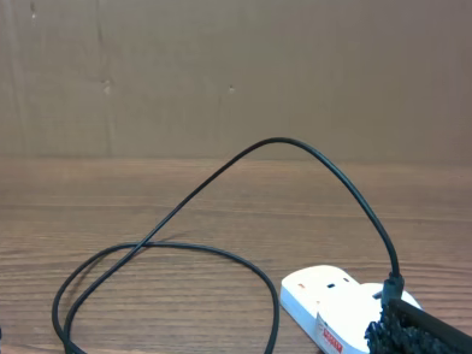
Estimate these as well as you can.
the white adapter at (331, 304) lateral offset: 10 centimetres right
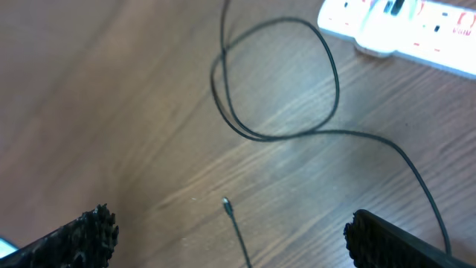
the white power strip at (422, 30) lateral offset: 22 centimetres right
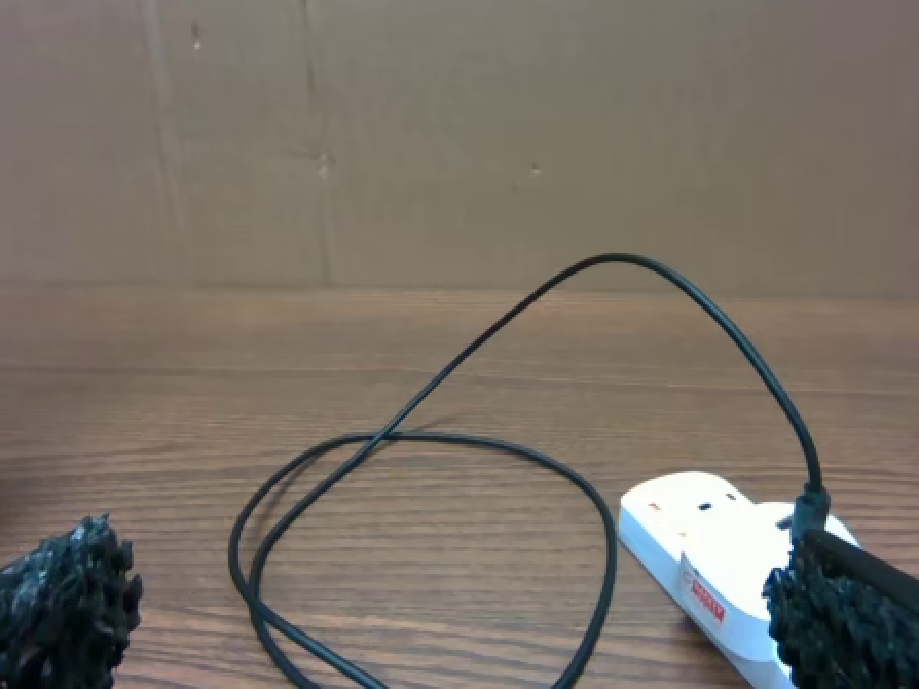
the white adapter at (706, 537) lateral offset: 10 centimetres right
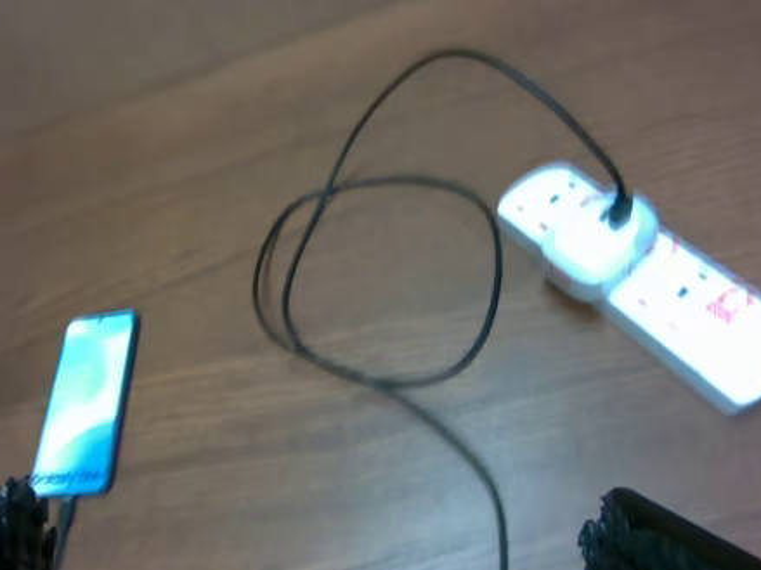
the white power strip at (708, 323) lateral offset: 23 centimetres right
